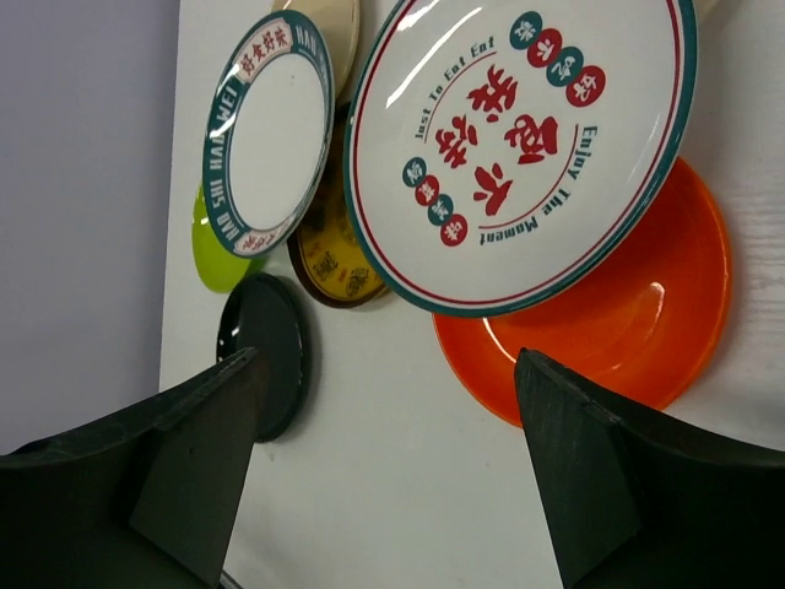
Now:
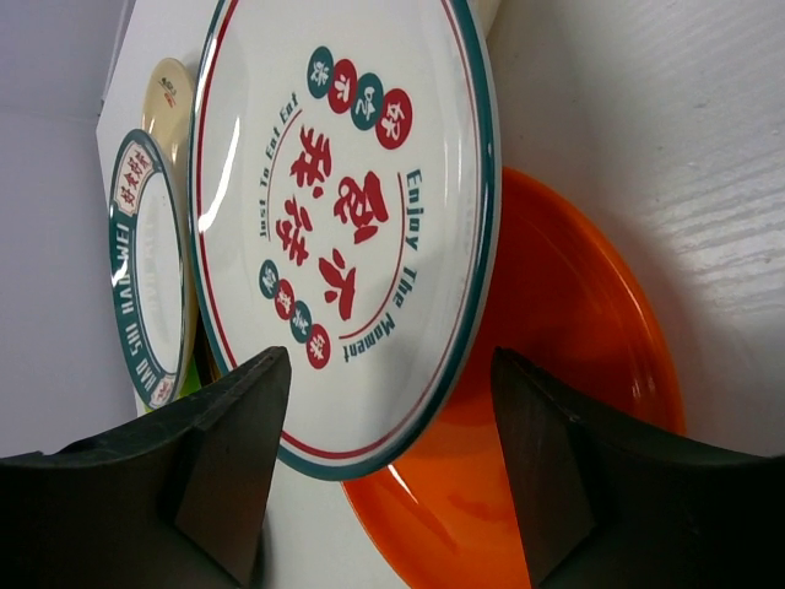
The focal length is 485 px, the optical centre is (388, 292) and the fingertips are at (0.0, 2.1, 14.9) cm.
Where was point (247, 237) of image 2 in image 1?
[399, 135]
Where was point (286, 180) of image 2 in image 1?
[460, 101]
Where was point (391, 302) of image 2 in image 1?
[539, 210]
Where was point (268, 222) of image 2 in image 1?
[427, 128]
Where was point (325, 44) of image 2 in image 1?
[538, 11]
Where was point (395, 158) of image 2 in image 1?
[577, 114]
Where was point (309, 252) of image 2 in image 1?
[468, 160]
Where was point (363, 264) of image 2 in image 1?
[521, 179]
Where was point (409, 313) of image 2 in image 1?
[554, 220]
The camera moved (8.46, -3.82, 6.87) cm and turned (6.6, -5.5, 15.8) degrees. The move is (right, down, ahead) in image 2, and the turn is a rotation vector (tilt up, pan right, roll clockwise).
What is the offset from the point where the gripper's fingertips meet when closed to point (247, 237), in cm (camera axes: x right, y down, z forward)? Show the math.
Match in image 1: (399, 135)
Lens distortion: small
With the camera's turn undone = (399, 135) rotated by (-6.6, 5.5, -15.8) degrees = (410, 190)
Shift in x = 410 - 247 = 163 px
Pixels from centre = 410 - 388 = 22 px
Depth = (focal length × move right - pixels from centre × move ahead) / shift = (485 × 8.46 - 22 × 6.87) / 163 = (4103.1 - 151.14) / 163 = 3951.96 / 163 = 24.2 cm
Right of the camera = (x - centre x) × depth / focal length = (247 - 388) × 24.2 / 485 = -7.0 cm
Down from the camera = (y - centre y) × depth / focal length = (237 - 292) × 24.2 / 485 = -2.7 cm
Offset = (right, down, depth) - fingertips = (-7.0, -2.7, 24.2) - (0.0, 2.1, 14.9) = (-7.0, -4.8, 9.3) cm
Would the fingertips close on that exact spot? no
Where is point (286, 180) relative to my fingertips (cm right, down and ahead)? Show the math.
Match in image 1: (460, 101)
Lens distortion: small
With the camera's turn undone = (460, 101) rotated by (-6.6, 5.5, -15.8) degrees = (458, 142)
Shift in x = 458 - 286 = 172 px
Pixels from centre = 458 - 388 = 70 px
Depth = (focal length × move right - pixels from centre × move ahead) / shift = (485 × 8.46 - 70 × 6.87) / 172 = (4103.1 - 480.9) / 172 = 3622.2 / 172 = 21.1 cm
Right of the camera = (x - centre x) × depth / focal length = (286 - 388) × 21.1 / 485 = -4.4 cm
Down from the camera = (y - centre y) × depth / focal length = (180 - 292) × 21.1 / 485 = -4.9 cm
Offset = (right, down, depth) - fingertips = (-4.4, -4.9, 21.1) - (0.0, 2.1, 14.9) = (-4.4, -7.0, 6.2) cm
Would the fingertips close on that exact spot? no
